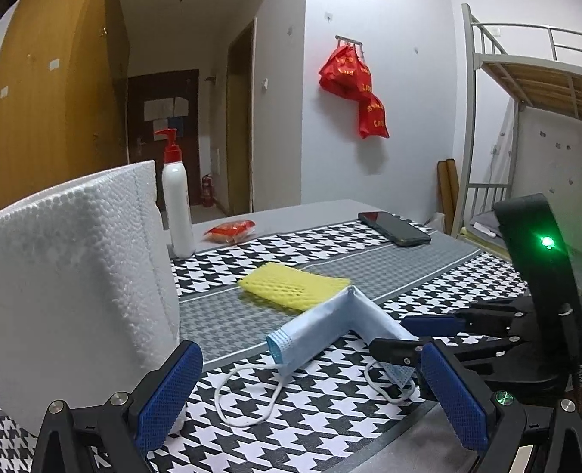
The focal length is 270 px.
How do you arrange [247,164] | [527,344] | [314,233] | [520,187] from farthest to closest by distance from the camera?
1. [247,164]
2. [520,187]
3. [314,233]
4. [527,344]

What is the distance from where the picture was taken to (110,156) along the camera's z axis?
79.47 inches

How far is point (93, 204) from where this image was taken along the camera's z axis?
3.19 inches

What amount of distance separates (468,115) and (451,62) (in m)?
1.283

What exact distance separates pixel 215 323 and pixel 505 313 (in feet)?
0.854

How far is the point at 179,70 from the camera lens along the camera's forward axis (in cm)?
299.3

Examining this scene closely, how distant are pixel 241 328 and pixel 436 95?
7.682 ft

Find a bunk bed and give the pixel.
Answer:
(568, 93)

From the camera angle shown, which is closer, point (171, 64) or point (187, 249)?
point (187, 249)

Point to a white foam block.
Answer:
(64, 288)

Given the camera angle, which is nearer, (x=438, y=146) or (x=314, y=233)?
(x=314, y=233)

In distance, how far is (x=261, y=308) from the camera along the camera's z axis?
0.899 feet

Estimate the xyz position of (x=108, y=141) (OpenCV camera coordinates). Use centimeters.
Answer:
(-170.3, -92.4, 192.5)

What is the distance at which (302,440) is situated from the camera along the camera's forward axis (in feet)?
0.438

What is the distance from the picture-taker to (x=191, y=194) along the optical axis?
12.193ft

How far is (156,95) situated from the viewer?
2.989m

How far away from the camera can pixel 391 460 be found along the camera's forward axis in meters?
0.112

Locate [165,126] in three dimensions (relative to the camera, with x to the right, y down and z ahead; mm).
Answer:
(-1766, -1575, 3216)

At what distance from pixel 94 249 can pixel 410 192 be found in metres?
2.150
